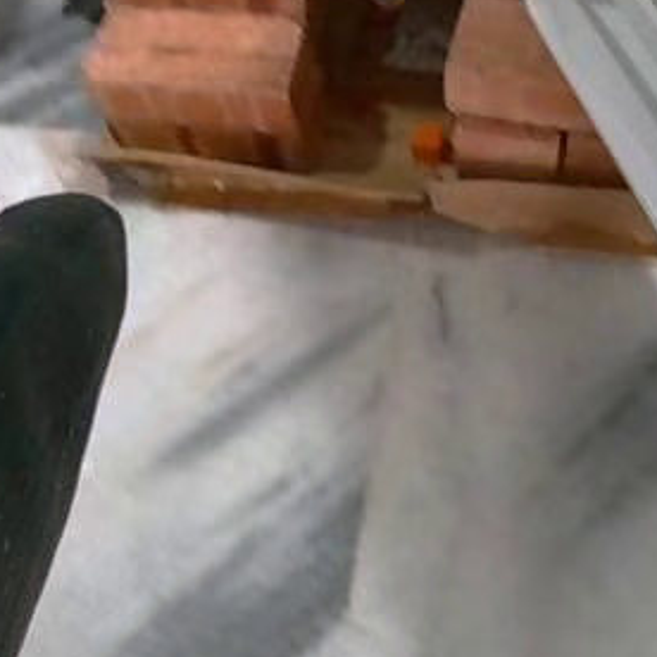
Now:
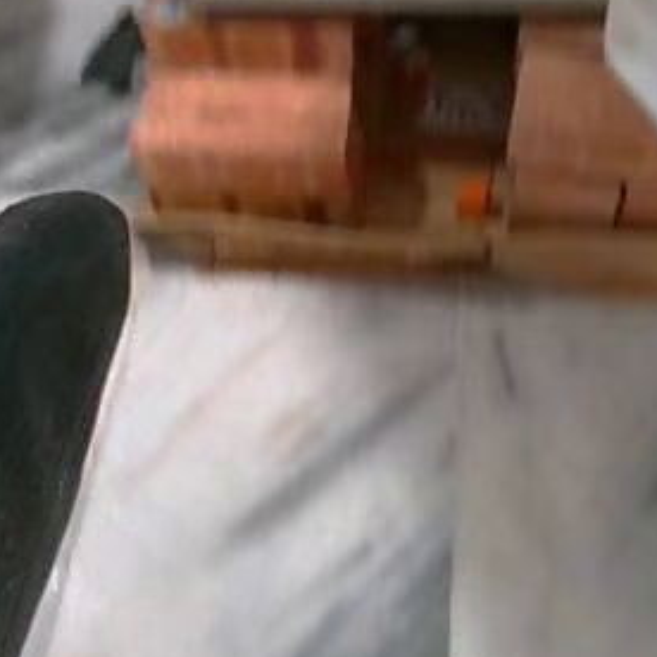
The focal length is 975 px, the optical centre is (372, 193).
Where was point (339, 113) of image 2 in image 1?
[287, 52]
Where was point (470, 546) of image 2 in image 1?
[384, 487]
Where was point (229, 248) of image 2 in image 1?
[183, 183]
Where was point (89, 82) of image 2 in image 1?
[70, 13]
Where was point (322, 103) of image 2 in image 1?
[271, 42]
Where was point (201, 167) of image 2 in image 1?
[152, 103]
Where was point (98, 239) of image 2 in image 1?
on the gripper
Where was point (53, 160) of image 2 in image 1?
[28, 91]
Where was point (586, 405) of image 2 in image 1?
[518, 356]
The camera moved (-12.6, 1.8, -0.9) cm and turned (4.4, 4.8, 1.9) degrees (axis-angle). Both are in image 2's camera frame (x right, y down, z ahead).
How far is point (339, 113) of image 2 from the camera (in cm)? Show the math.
Match in image 1: (287, 52)
Lens distortion: small
Corrected for the turn = (287, 52) rotated by (-4.4, -4.8, -1.9) degrees = (201, 131)
Disparity in x = 201 − 339 = -138 px
Pixels from centre = 201 − 372 = -171 px
Depth = (focal length × move right − pixels from centre × move ahead) ÷ disparity = (975 × (-12.6) − (-171) × (-0.9)) ÷ (-138) = (-12285 − 153.9) ÷ (-138) = -12438.9 ÷ (-138) = 90.1 cm
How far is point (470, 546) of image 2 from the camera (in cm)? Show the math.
Match in image 1: (384, 487)
Lens distortion: small
Corrected for the turn = (384, 487) rotated by (-4.4, -4.8, -1.9) degrees = (313, 572)
Disparity in x = 313 − 470 = -157 px
Pixels from centre = 313 − 372 = -59 px
Depth = (focal length × move right − pixels from centre × move ahead) ÷ disparity = (975 × (-12.6) − (-59) × (-0.9)) ÷ (-157) = (-12285 − 53.1) ÷ (-157) = -12338.1 ÷ (-157) = 78.6 cm
